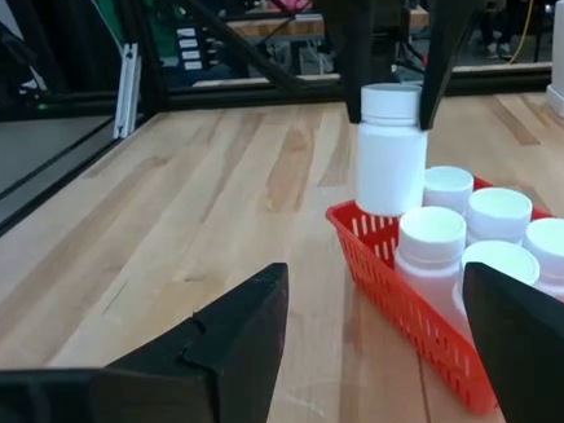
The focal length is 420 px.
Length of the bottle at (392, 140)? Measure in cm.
7.3cm.
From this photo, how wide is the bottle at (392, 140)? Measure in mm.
38mm.
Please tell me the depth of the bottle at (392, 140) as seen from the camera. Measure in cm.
22.6cm.
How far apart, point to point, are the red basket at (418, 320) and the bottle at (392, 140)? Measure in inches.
3.8in.
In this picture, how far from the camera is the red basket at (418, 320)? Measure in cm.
21.9cm.
